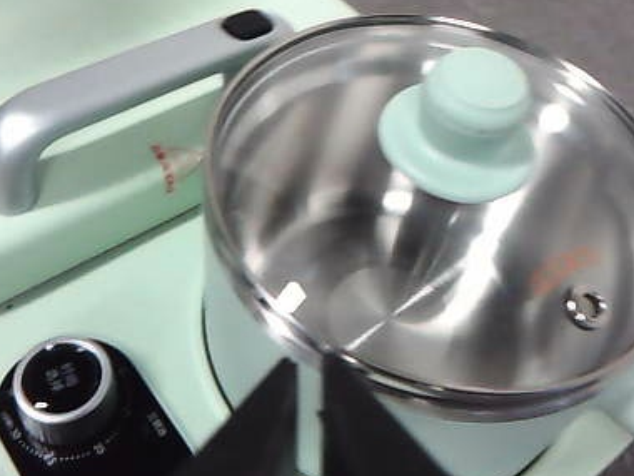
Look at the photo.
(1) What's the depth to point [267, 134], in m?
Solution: 0.271 m
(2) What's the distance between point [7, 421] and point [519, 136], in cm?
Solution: 20.0 cm
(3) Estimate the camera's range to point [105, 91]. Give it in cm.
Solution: 27.5 cm
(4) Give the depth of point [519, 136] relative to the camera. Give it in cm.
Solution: 22.1 cm
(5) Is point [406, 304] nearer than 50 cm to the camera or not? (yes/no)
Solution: yes
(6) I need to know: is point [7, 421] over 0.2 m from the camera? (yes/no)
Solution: yes
